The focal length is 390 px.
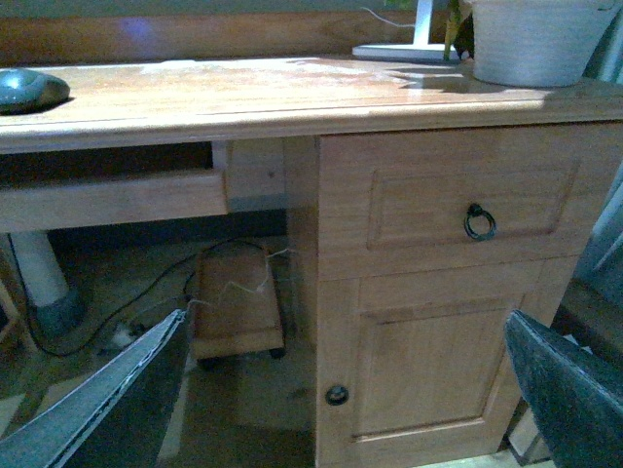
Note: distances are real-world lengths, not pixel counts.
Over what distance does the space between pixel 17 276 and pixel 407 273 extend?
3.605ft

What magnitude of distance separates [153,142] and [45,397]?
970mm

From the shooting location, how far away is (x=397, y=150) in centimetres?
43.5

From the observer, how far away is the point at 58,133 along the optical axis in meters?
0.365

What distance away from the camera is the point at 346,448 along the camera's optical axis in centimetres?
76.0

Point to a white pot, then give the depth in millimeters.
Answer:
(535, 40), 460 millimeters

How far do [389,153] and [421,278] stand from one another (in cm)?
20.3

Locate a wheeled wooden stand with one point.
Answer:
(235, 307)

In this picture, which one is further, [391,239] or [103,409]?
[391,239]

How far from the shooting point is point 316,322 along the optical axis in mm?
568

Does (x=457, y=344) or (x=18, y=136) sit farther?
(x=457, y=344)

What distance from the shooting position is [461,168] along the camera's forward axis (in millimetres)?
462

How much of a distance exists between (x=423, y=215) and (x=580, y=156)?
213 mm

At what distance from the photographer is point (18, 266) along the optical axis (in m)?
1.070

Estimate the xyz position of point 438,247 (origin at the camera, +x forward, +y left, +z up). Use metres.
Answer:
(0.523, -0.171, -0.012)

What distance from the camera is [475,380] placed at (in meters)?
0.716

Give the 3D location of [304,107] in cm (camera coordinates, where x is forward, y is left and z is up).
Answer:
(40.6, 0.8, 13.7)

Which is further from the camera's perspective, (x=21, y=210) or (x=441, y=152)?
(x=441, y=152)

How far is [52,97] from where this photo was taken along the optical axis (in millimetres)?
426
